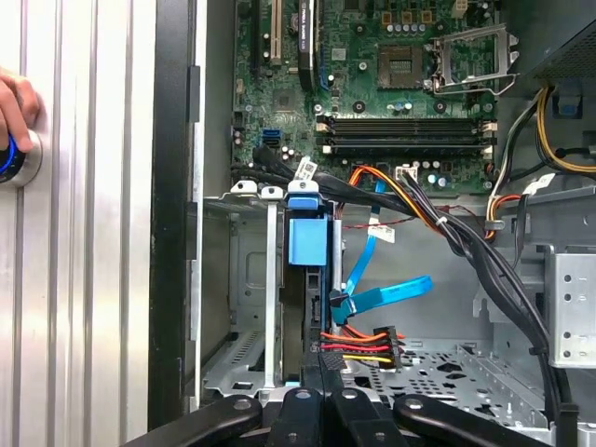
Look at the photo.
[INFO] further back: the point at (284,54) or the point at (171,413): the point at (284,54)
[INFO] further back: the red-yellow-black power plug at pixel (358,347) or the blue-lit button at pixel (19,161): the blue-lit button
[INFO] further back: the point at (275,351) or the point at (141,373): the point at (141,373)
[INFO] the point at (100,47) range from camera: 39.1 cm
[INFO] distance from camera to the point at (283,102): 35.3 cm
